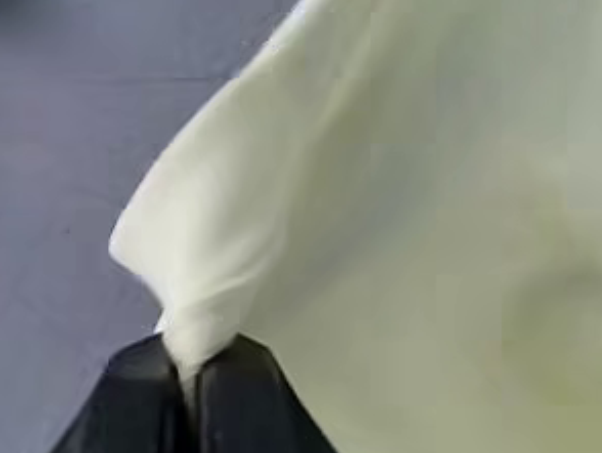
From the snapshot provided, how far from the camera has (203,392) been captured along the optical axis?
0.230ft

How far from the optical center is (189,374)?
0.07 metres

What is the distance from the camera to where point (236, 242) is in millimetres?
76

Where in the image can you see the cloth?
(568, 226)

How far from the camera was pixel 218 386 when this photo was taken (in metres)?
0.07

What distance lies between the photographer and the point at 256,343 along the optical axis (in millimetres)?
72
